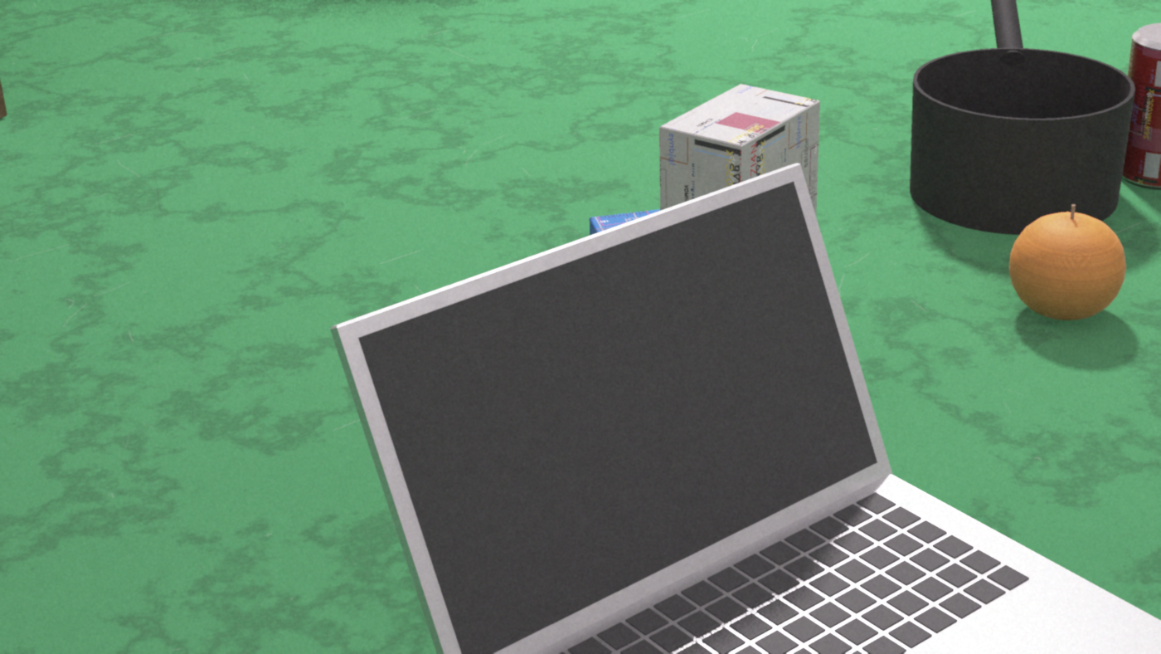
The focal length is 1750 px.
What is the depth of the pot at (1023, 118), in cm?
132.3
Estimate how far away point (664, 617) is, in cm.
91.0
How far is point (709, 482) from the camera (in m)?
0.95
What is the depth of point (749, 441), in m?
0.97
